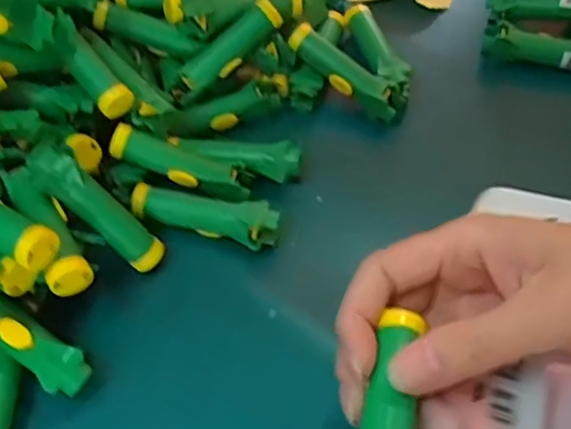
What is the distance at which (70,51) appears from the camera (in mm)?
353

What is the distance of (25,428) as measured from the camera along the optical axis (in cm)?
29.8

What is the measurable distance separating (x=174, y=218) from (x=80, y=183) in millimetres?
61

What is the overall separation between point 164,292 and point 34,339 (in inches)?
2.83

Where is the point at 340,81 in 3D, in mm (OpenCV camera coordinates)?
(34, -83, 399)

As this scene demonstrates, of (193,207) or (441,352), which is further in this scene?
(193,207)

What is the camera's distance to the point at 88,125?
370 millimetres

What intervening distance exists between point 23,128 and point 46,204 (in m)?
0.046

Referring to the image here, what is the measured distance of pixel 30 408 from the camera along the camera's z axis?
30.0 cm

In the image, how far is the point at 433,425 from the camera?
22.9cm

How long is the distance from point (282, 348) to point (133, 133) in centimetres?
14.4

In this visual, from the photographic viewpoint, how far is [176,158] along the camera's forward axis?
0.362 meters

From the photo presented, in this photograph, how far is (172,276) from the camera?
1.133 ft

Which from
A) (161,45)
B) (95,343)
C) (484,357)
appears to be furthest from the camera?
(161,45)

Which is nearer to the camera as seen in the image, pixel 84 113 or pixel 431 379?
pixel 431 379

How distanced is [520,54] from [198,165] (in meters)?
0.221

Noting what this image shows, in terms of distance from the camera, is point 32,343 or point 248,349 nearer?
point 32,343

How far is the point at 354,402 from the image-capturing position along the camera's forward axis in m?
0.233

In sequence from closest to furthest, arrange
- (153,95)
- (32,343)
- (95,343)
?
(32,343)
(95,343)
(153,95)

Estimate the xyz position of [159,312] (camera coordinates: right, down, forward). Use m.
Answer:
(-0.066, 0.052, 0.338)

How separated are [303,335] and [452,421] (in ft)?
0.423

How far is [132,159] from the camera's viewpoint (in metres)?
0.361

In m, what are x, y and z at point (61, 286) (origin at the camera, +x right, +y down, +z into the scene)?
(-0.101, 0.033, 0.290)
